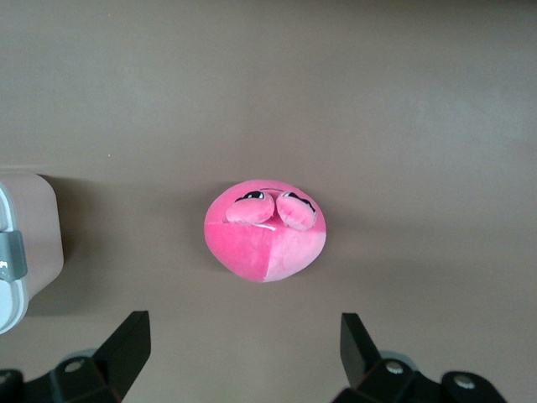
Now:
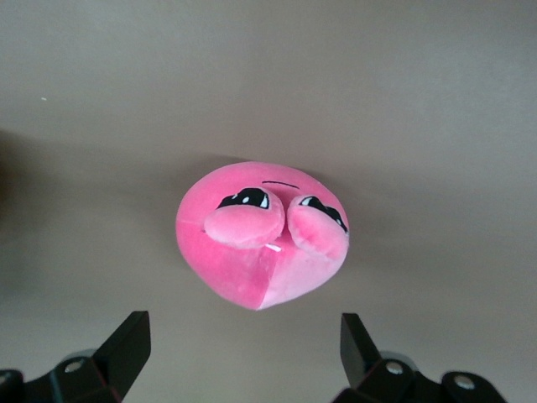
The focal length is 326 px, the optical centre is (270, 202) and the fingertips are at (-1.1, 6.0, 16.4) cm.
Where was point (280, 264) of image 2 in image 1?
[276, 239]
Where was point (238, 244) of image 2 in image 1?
[247, 220]
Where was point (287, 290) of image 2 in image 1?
[283, 260]
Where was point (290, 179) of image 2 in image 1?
[278, 187]
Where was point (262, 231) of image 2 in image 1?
[260, 210]
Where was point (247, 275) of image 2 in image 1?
[256, 252]
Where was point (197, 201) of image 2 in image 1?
[218, 207]
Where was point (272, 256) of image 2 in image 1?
[270, 234]
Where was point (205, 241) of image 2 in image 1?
[226, 232]
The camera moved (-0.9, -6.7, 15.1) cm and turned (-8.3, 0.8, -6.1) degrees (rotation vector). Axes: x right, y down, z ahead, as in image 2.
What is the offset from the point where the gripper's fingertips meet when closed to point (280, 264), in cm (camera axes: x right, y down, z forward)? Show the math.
In image 1: (276, 239)
Lens distortion: small
With the camera's turn undone = (276, 239) rotated by (8.3, -0.8, 6.1) degrees = (270, 192)
Shift in y = 192 − 264 = -72 px
Pixels from centre = 192 − 202 = -10 px
Depth = (focal length × move down − pixels from centre × move ahead) ÷ shift = (326 × (-6.7) − (-10) × 15.1) ÷ (-72) = (-2184.2 − (-151)) ÷ (-72) = -2033.2 ÷ (-72) = 28.2 cm
Right of the camera = (x − centre x) × depth ÷ focal length = (280 − 270) × 28.2 ÷ 326 = 0.9 cm
Down from the camera = (y − centre y) × depth ÷ focal length = (264 − 202) × 28.2 ÷ 326 = 5.4 cm
From the fingertips = (right, down, depth) − fingertips = (0.9, 5.4, 28.2) − (-1.1, 6.0, 16.4) = (2.0, -0.6, 11.8) cm
Would closing now pinch that exact spot? no
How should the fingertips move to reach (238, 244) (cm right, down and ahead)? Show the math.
In image 1: (247, 220)
Lens distortion: small
With the camera's turn undone = (247, 220) rotated by (8.3, -0.8, 6.1) degrees = (243, 170)
Shift in y = 170 − 244 = -74 px
Pixels from centre = 170 − 202 = -32 px
Depth = (focal length × move down − pixels from centre × move ahead) ÷ shift = (326 × (-6.7) − (-32) × 15.1) ÷ (-74) = (-2184.2 − (-483.2)) ÷ (-74) = -1701 ÷ (-74) = 23.0 cm
Right of the camera = (x − centre x) × depth ÷ focal length = (238 − 270) × 23.0 ÷ 326 = -2.3 cm
Down from the camera = (y − centre y) × depth ÷ focal length = (244 − 202) × 23.0 ÷ 326 = 3.0 cm
From the fingertips = (right, down, depth) − fingertips = (-2.3, 3.0, 23.0) − (-1.1, 6.0, 16.4) = (-1.2, -3.0, 6.6) cm
Would closing now pinch that exact spot? no
